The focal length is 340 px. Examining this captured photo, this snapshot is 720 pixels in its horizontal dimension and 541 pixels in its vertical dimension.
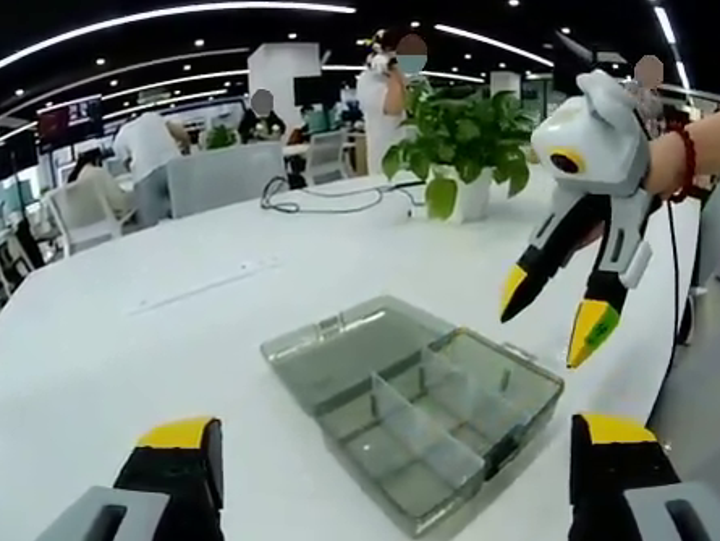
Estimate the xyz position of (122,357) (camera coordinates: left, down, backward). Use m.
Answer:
(0.315, 0.111, -0.359)

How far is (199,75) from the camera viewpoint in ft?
16.894

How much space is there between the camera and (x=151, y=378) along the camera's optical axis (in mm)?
325

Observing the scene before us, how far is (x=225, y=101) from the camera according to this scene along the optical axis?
5.498 metres

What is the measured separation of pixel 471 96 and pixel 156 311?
73.3 cm

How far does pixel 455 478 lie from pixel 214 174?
1.197 m

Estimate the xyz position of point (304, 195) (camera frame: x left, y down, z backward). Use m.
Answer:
(0.184, -0.247, -1.101)

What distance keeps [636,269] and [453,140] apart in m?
0.549

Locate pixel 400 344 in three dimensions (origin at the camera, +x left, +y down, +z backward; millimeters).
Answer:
(-38, 70, -320)

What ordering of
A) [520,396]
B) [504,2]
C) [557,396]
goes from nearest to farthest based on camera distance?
[557,396]
[520,396]
[504,2]

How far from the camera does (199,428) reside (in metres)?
0.091

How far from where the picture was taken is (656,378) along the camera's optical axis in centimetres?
24.3

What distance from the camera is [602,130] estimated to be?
0.538ft

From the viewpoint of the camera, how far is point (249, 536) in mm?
172

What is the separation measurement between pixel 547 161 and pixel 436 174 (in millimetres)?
492

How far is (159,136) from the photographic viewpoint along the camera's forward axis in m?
1.699

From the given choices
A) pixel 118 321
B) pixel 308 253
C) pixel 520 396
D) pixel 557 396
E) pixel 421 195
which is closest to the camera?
pixel 557 396

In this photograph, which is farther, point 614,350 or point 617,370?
point 614,350

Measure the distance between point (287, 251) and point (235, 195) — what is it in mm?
667

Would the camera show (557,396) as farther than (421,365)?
No

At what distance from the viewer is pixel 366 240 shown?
66.6cm

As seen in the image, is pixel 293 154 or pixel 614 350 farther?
pixel 293 154

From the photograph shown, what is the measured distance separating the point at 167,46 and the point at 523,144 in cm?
584.3
